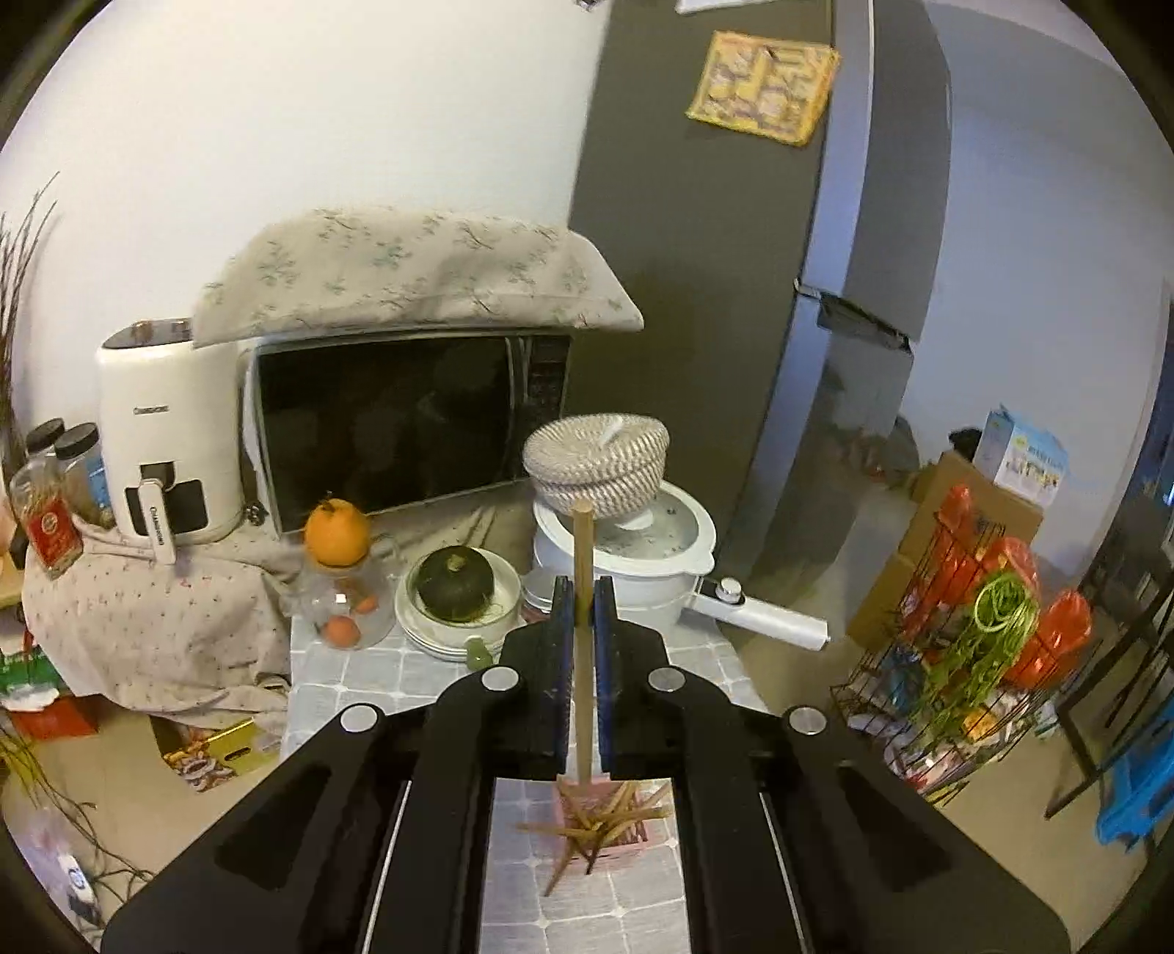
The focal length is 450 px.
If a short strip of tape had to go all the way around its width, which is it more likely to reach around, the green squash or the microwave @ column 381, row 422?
the green squash
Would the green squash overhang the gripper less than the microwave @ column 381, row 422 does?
yes
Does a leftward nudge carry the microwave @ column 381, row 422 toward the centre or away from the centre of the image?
away from the centre
